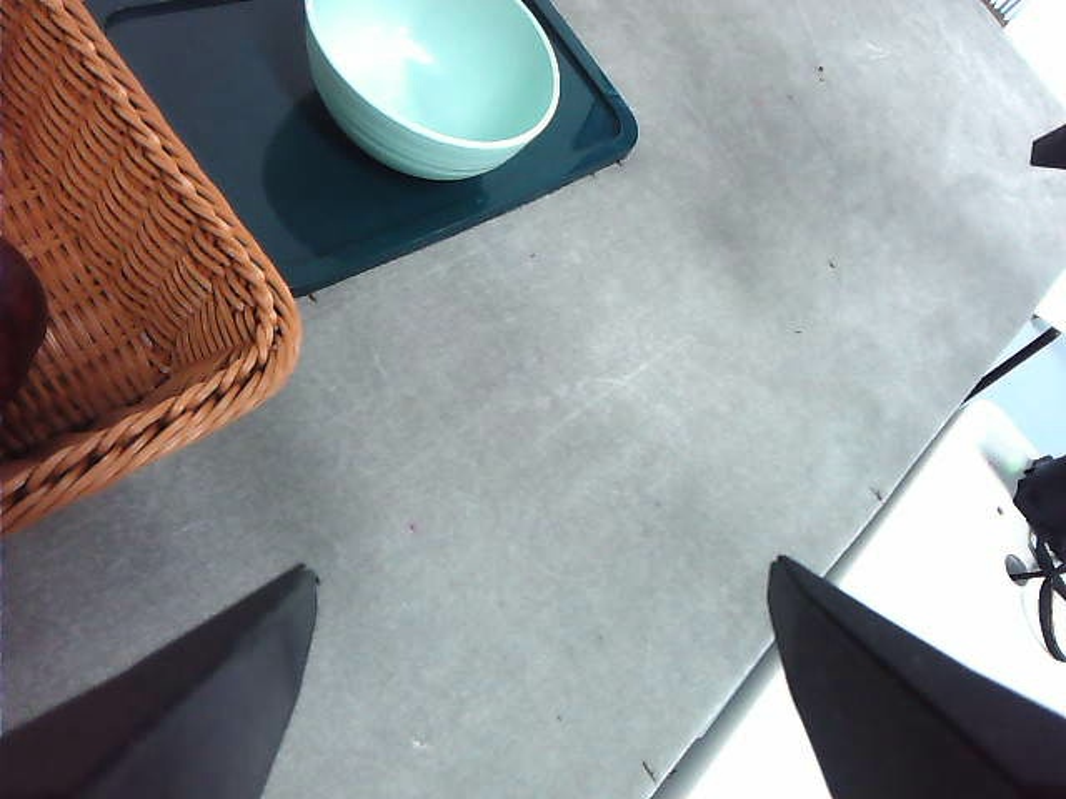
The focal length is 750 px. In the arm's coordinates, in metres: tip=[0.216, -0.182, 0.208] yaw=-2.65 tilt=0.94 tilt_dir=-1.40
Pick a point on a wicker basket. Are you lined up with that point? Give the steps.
Wicker basket: pixel (175, 323)
Where the gripper would land if it went straight down: (349, 721)
Error right in the picture ≈ -0.085 m
Error up in the picture ≈ 0.128 m
Picture right, in the arm's axes = (cos(yaw), sin(yaw)) = (cos(-2.65), sin(-2.65)) = (-0.882, -0.472)
Picture up, in the arm's axes = (-sin(yaw), cos(yaw)) = (0.472, -0.882)
Move = error right · picture right + error up · picture up = -0.085 · (-0.882, -0.472) + 0.128 · (0.472, -0.882) = (0.135, -0.073) m
Goal = tip + move = (0.216, -0.182) + (0.135, -0.073) = (0.351, -0.255) m
Distance to move = √(0.135² + (-0.073)²) = 0.153 m
Lined up (within 0.02 m)? 0.153 ≥ 0.02, so no
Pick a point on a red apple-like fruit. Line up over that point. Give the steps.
Red apple-like fruit: pixel (24, 308)
Where the gripper would land if it went straight down: (349, 721)
Error right in the picture ≈ -0.120 m
Error up in the picture ≈ 0.100 m
Picture right, in the arm's axes = (cos(yaw), sin(yaw)) = (cos(-2.65), sin(-2.65)) = (-0.882, -0.472)
Picture up, in the arm's axes = (-sin(yaw), cos(yaw)) = (0.472, -0.882)
Move = error right · picture right + error up · picture up = -0.120 · (-0.882, -0.472) + 0.100 · (0.472, -0.882) = (0.153, -0.032) m
Goal = tip + move = (0.216, -0.182) + (0.153, -0.032) = (0.369, -0.214) m
Distance to move = √(0.153² + (-0.032)²) = 0.156 m
Lined up before the move (within 0.02 m)? 0.156 ≥ 0.02, so no
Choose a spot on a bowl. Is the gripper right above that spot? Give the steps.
Bowl: pixel (442, 87)
Where the gripper would land if it went straight down: (349, 721)
Error right in the picture ≈ 0.007 m
Error up in the picture ≈ 0.312 m
Picture right, in the arm's axes = (cos(yaw), sin(yaw)) = (cos(-2.65), sin(-2.65)) = (-0.882, -0.472)
Picture up, in the arm's axes = (-sin(yaw), cos(yaw)) = (0.472, -0.882)
Move = error right · picture right + error up · picture up = 0.007 · (-0.882, -0.472) + 0.312 · (0.472, -0.882) = (0.141, -0.278) m
Goal = tip + move = (0.216, -0.182) + (0.141, -0.278) = (0.357, -0.460) m
Distance to move = √(0.141² + (-0.278)²) = 0.312 m
Lined up (within 0.02 m)? 0.312 ≥ 0.02, so no
